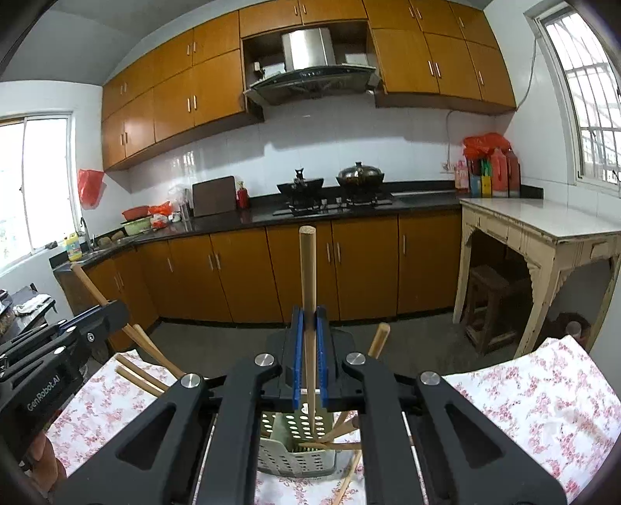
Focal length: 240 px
Please tell me the depth of the spot at x=329, y=208 as seen from the camera.
1.43 meters
Which has the larger depth value, the spot at x=412, y=244 or the spot at x=160, y=218?
The spot at x=160, y=218
How much further away from here is the spot at x=188, y=255 than the spot at x=479, y=270?
0.44 meters
please estimate depth for the spot at x=262, y=121
1.71 meters
Estimate the real-world distance between the spot at x=329, y=208 and the spot at x=188, y=255.
1.00 meters
Where along the depth axis is the spot at x=171, y=301, counting from the camera?
1.68 meters
How far is the spot at x=171, y=301 away from the spot at x=412, y=244?
1.82 meters
